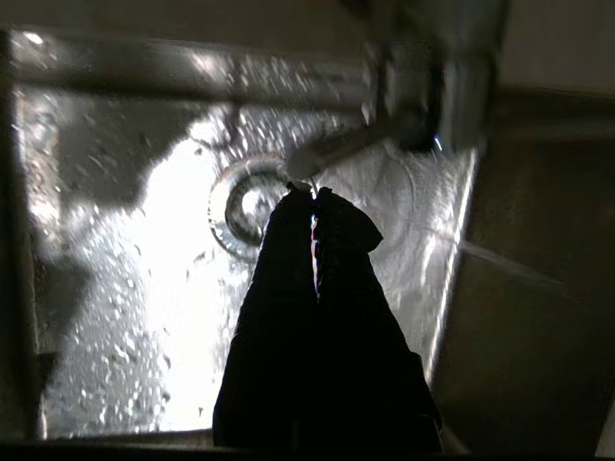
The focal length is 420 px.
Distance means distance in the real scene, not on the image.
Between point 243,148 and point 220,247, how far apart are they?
10.6cm

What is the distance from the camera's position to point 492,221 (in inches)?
17.20

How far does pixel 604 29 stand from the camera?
0.762 ft

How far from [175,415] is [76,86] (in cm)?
36.9

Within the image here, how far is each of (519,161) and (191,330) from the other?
369 mm

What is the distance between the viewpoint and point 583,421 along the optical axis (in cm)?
35.4

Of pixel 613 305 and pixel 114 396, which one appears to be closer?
pixel 613 305

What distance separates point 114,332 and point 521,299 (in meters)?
0.409

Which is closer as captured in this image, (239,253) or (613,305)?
(613,305)

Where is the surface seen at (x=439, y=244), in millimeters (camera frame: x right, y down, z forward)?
(149, 16, 488)

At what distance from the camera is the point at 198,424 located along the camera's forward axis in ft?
1.582

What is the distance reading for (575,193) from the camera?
349 mm

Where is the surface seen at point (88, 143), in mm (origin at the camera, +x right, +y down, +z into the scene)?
(-202, -80, 370)

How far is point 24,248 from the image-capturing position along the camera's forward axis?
1.246 ft

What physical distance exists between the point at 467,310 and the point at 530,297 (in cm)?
8.2

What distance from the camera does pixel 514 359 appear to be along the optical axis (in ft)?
1.360

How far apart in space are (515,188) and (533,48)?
0.203 m

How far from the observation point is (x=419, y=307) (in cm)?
50.7

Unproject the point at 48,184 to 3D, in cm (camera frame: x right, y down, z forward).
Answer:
(-24.2, -4.3, 37.2)

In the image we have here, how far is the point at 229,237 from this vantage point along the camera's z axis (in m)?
0.432
